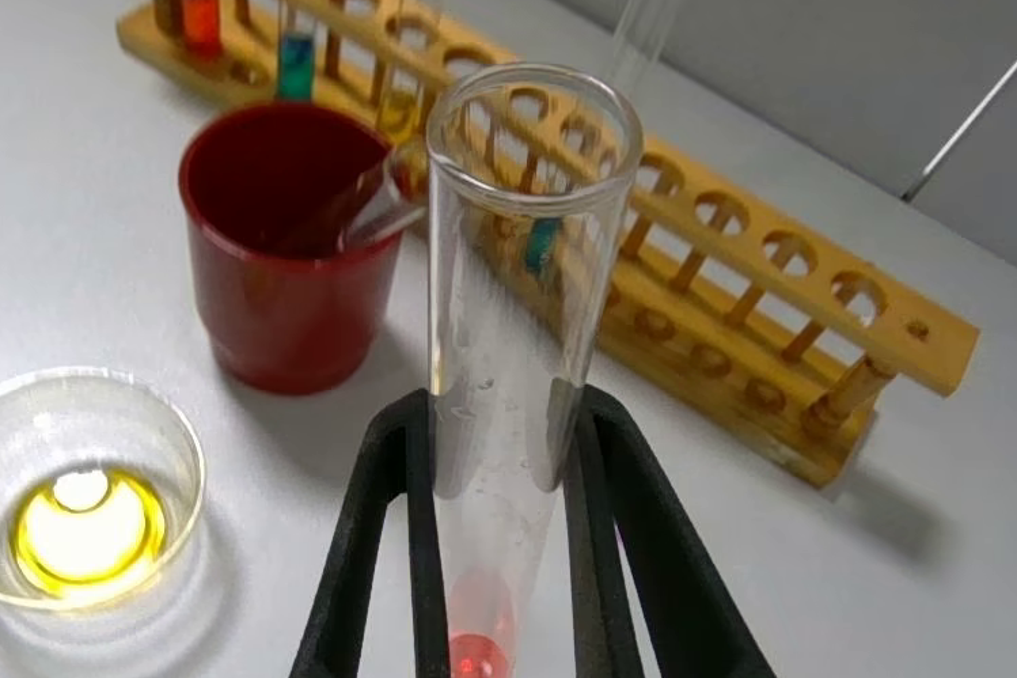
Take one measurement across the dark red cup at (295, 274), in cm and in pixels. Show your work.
Real size ≈ 11.0 cm
Edges: (276, 102), (309, 392)
Apparent size = √((309 - 276)² + (392 - 102)²) = 292 px
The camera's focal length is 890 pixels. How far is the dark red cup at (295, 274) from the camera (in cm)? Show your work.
Distance from the camera = focal length · real size / apparent size = 890 · 11.0 / 292 = 33.5 cm
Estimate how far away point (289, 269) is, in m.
0.29
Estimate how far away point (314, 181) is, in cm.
34.9
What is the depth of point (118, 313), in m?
0.38
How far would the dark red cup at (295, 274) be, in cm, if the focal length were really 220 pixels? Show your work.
Distance from the camera = focal length · real size / apparent size = 220 · 11.0 / 292 = 8.3 cm
